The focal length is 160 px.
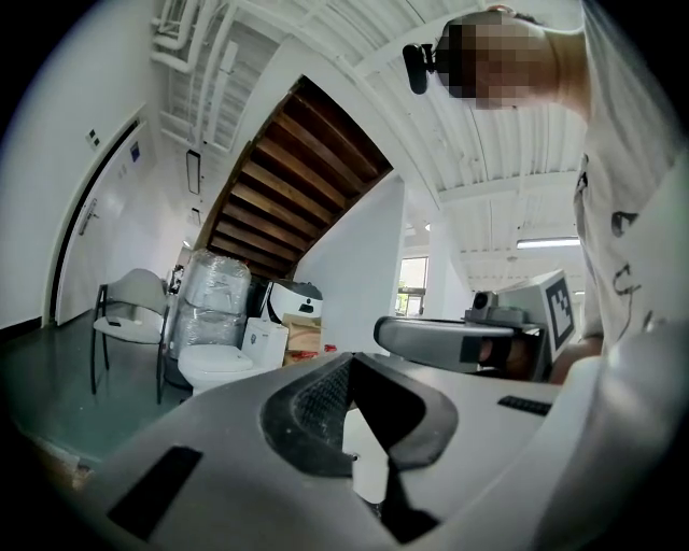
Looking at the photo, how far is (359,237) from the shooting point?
5.644 ft

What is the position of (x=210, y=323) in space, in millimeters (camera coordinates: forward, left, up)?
(952, 1009, -355)

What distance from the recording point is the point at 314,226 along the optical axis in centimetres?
206.2

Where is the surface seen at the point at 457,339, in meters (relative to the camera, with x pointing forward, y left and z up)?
(0.094, -0.074, -0.044)

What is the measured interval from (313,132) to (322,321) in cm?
188.5

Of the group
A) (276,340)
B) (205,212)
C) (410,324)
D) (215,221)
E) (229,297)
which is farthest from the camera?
(205,212)

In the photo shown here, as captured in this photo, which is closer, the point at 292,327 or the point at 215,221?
the point at 292,327

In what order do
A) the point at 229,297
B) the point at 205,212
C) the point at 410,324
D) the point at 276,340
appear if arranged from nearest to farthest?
1. the point at 410,324
2. the point at 276,340
3. the point at 229,297
4. the point at 205,212

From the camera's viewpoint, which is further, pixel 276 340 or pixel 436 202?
pixel 436 202

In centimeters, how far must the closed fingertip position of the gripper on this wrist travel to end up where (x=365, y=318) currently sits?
130.9

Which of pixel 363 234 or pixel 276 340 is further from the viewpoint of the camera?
pixel 363 234

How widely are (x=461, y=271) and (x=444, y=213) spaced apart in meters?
2.190

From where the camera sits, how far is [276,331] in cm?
98.9

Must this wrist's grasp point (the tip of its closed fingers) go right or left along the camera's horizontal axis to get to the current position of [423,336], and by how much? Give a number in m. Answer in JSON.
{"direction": "right", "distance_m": 0.044}

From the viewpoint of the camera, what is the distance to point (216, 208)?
4.957ft

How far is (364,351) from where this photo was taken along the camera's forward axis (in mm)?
1270

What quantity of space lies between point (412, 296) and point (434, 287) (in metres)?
4.108

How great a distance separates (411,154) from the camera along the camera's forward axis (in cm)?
122.7

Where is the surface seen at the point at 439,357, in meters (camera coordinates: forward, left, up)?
(0.098, -0.064, -0.058)

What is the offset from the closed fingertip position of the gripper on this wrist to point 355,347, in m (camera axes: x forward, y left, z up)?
(1.224, -0.056, -0.572)

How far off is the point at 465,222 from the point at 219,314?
3.256 metres

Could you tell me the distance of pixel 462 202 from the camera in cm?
162.0

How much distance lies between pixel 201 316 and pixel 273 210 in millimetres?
1301

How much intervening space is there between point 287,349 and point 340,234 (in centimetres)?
138.8

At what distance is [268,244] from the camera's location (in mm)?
2042

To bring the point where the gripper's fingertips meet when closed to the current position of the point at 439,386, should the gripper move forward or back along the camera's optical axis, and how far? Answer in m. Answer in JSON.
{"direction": "back", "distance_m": 0.051}

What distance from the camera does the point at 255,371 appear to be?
83.8cm
